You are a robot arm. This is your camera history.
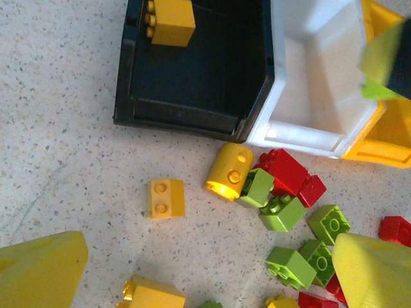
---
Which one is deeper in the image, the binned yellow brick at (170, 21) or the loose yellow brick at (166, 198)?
The binned yellow brick
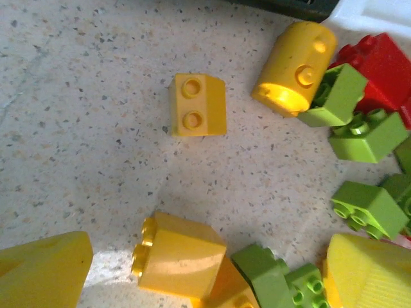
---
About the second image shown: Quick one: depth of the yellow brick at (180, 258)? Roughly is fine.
About 13 cm
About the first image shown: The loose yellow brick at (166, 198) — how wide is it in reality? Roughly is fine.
About 3 cm
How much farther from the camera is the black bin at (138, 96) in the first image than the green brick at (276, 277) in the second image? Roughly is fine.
5 cm
